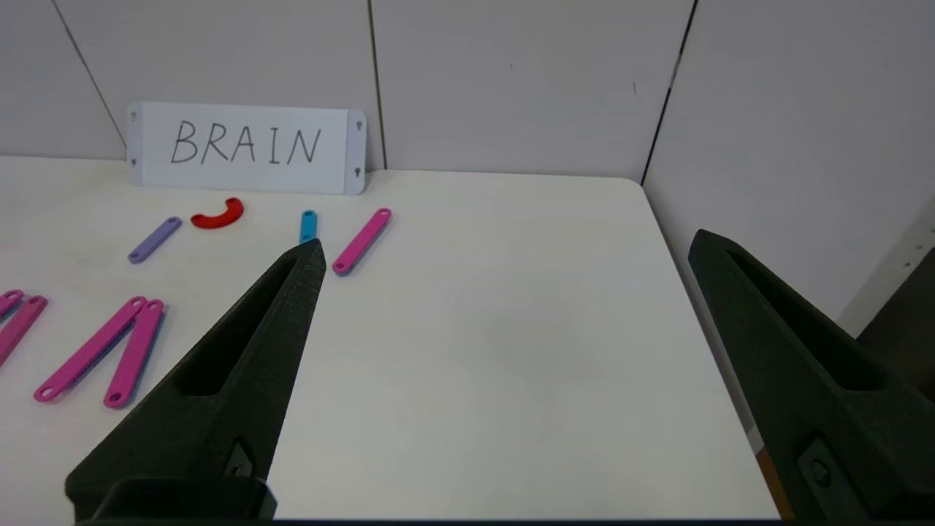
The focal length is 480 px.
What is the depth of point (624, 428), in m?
0.42
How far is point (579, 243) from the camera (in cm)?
60.9
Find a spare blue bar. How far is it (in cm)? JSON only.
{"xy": [307, 224], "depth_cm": 61.0}
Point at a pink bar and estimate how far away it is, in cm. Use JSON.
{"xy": [361, 241], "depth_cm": 58.0}
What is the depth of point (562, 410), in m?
0.43
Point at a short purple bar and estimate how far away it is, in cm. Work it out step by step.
Position in the image: (154, 239)
Edges: (131, 262), (179, 217)
Apparent span = √((179 - 131)² + (262 - 217)²) = 66 px
Real span ≈ 8.4 cm
Distance = focal length · real span / apparent span = 480 · 8.4 / 66 = 61.1 cm
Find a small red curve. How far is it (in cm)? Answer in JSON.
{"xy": [222, 219], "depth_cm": 62.0}
